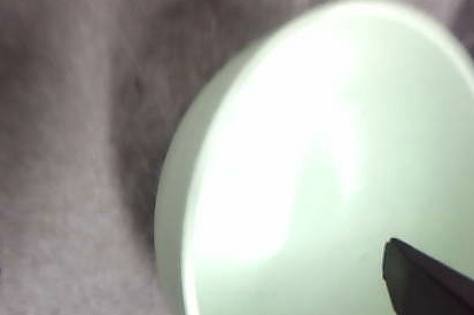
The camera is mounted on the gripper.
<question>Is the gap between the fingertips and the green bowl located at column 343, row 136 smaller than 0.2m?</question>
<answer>yes</answer>
